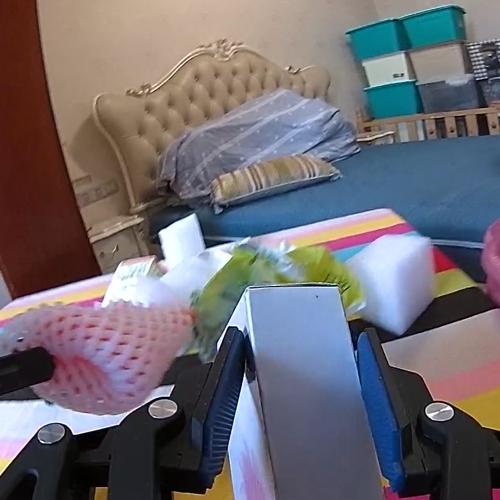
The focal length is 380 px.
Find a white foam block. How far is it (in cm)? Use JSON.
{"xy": [393, 269], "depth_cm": 28.1}
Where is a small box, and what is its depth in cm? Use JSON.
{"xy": [441, 62], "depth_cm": 291.5}
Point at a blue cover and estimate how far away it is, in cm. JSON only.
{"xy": [451, 189], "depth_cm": 111.4}
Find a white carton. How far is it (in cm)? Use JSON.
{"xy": [308, 492], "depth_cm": 9.0}
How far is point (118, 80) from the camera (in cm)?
195.8
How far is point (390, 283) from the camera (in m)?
0.281
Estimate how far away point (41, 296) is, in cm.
61.6
